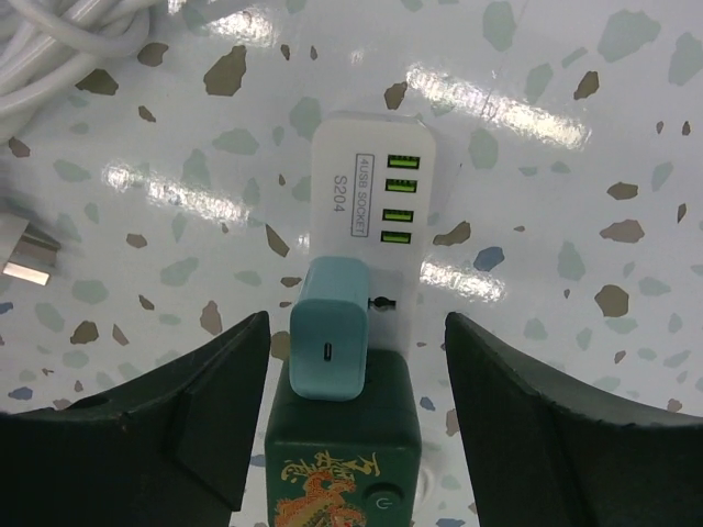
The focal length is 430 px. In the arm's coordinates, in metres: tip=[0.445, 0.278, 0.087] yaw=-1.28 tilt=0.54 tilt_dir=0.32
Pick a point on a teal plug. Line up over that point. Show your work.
Teal plug: at (330, 340)
Going straight down, the gripper lands at: (356, 318)
Offset right in the image ≈ -0.009 m
Offset up in the image ≈ -0.009 m
Image right, in the arm's axes = (cos(yaw), sin(yaw)) = (cos(-1.28), sin(-1.28)) = (0.287, -0.958)
Image up, in the arm's axes = (-sin(yaw), cos(yaw)) = (0.958, 0.287)
Move = offset right × image right + offset up × image up = -0.009 × (0.287, -0.958) + (-0.009) × (0.958, 0.287) = (-0.011, 0.006) m
New position = tip + move = (0.445, 0.278) + (-0.011, 0.006) = (0.434, 0.284) m
Distance to move = √((-0.011)² + 0.006²) = 0.013 m
Lined up already (within 0.02 m)? 0.013 < 0.02, so yes
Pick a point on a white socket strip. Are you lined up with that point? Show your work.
White socket strip: at (374, 198)
Going straight down, the gripper lands at: (356, 318)
Offset right in the image ≈ 0.007 m
Offset up in the image ≈ 0.033 m
Image right, in the arm's axes = (cos(yaw), sin(yaw)) = (cos(-1.28), sin(-1.28)) = (0.287, -0.958)
Image up, in the arm's axes = (-sin(yaw), cos(yaw)) = (0.958, 0.287)
Move = offset right × image right + offset up × image up = 0.007 × (0.287, -0.958) + 0.033 × (0.958, 0.287) = (0.034, 0.003) m
New position = tip + move = (0.445, 0.278) + (0.034, 0.003) = (0.479, 0.281) m
Distance to move = √(0.034² + 0.003²) = 0.034 m
Lined up (within 0.02 m)? 0.034 ≥ 0.02, so no
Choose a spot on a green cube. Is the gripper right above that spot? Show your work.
Green cube: at (343, 461)
Going straight down, the gripper lands at: (356, 318)
Offset right in the image ≈ -0.004 m
Offset up in the image ≈ -0.048 m
Image right, in the arm's axes = (cos(yaw), sin(yaw)) = (cos(-1.28), sin(-1.28)) = (0.287, -0.958)
Image up, in the arm's axes = (-sin(yaw), cos(yaw)) = (0.958, 0.287)
Move = offset right × image right + offset up × image up = -0.004 × (0.287, -0.958) + (-0.048) × (0.958, 0.287) = (-0.047, -0.010) m
New position = tip + move = (0.445, 0.278) + (-0.047, -0.010) = (0.398, 0.268) m
Distance to move = √((-0.047)² + (-0.010)²) = 0.048 m
Lined up (within 0.02 m)? 0.048 ≥ 0.02, so no
